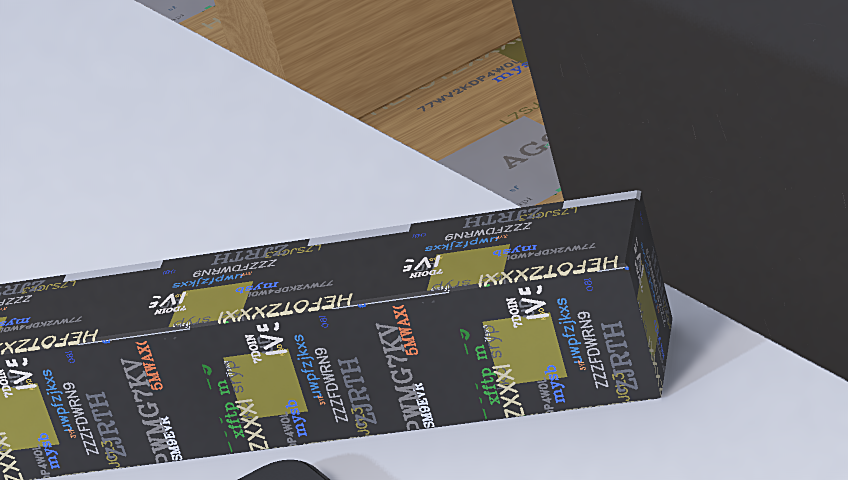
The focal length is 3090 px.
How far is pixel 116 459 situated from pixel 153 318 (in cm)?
4.4

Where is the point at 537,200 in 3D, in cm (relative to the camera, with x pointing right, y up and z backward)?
(9.9, 3.4, -269.3)

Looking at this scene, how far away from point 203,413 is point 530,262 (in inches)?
3.97

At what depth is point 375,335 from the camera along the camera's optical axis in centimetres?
81.1

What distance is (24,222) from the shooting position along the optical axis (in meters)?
0.994

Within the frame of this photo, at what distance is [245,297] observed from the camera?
32.45 inches

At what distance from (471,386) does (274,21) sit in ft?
6.692

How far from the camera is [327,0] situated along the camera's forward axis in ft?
9.377

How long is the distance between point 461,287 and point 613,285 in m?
0.040

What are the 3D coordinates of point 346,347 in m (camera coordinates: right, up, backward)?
(-0.020, -0.028, -0.815)

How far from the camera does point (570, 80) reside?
1321 mm

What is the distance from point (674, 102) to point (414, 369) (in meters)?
0.455

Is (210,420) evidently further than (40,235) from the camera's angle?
No

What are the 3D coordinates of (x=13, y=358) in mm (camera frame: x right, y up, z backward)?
(-111, -32, -832)

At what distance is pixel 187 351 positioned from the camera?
2.699 feet

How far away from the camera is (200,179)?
38.95 inches

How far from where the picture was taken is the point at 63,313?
2.763 ft

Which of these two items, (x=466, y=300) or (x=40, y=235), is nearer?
(x=466, y=300)

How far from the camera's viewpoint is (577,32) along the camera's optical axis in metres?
1.294

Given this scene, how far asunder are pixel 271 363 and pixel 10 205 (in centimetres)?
21.4
